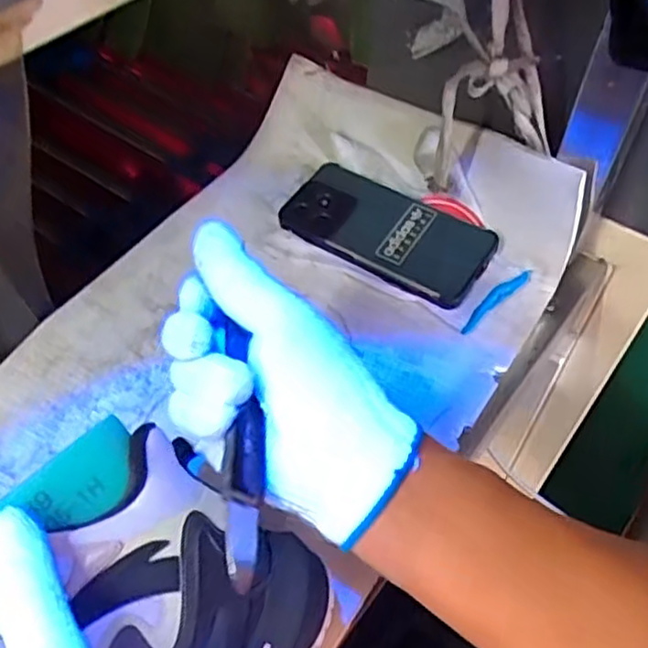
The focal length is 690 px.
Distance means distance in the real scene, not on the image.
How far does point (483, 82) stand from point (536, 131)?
70 mm

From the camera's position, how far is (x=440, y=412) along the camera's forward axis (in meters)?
0.467

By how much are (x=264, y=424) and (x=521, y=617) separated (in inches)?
5.76

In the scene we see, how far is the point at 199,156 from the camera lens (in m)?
0.709

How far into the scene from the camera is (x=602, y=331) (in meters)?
0.637

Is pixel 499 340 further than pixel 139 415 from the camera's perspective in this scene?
Yes

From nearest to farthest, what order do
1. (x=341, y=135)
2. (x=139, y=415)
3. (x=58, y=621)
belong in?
(x=58, y=621) → (x=139, y=415) → (x=341, y=135)

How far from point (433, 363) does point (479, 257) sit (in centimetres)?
9.8

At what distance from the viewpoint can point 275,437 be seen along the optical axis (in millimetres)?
327

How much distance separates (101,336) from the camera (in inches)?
19.58

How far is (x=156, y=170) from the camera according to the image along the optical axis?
0.691 meters

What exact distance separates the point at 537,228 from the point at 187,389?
314mm

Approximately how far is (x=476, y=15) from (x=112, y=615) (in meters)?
0.379

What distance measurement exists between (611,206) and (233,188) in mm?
323

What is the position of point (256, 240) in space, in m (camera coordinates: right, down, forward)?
(-0.055, -0.069, 0.562)

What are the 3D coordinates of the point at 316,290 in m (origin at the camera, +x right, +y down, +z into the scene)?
(-0.006, -0.026, 0.538)

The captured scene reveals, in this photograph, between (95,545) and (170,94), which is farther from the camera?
(170,94)

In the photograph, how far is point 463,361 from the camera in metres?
0.495

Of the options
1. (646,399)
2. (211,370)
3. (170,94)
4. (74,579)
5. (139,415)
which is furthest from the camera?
(646,399)

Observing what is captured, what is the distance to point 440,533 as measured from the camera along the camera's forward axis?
31.8cm

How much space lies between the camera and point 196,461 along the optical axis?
0.356 meters

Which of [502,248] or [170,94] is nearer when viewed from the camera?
[502,248]

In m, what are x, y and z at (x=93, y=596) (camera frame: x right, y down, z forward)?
(-0.098, 0.115, 0.292)
